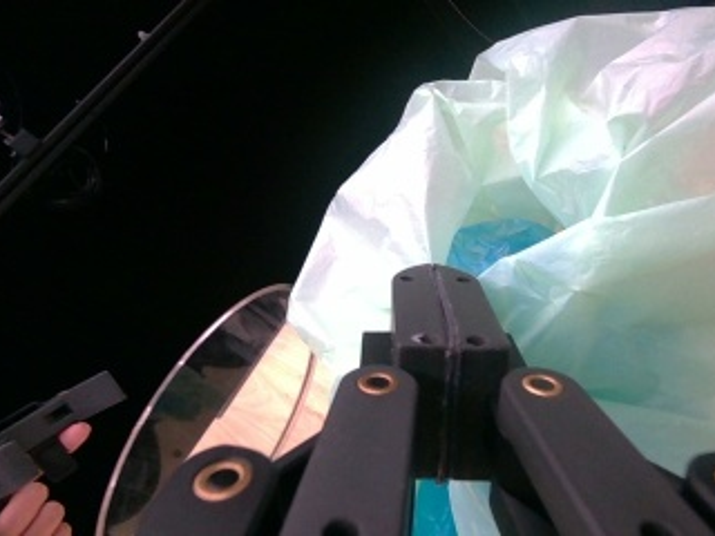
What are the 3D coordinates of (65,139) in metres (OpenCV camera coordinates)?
(-0.557, -0.246, 0.952)

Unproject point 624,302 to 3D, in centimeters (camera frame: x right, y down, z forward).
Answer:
(6.1, 0.8, 10.7)

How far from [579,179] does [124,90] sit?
108.9 centimetres

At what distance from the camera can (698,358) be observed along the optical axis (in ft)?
0.365

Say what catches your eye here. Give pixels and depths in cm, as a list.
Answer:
- bag (635, 224): 10.2 cm

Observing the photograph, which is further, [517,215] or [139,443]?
[139,443]

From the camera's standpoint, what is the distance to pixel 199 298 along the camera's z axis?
1.172m

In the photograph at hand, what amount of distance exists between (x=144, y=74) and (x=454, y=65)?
92.3 cm

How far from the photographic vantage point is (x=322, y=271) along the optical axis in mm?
162

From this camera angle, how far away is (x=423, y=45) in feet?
4.753

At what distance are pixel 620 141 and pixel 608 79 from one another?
2.7cm

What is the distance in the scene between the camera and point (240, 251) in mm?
1215

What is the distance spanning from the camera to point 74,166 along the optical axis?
0.996 metres

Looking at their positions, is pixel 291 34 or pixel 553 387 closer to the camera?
pixel 553 387

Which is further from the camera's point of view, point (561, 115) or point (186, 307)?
point (186, 307)

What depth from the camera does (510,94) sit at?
0.163 meters

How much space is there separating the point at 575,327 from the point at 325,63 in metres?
1.300

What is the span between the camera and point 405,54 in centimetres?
141.9
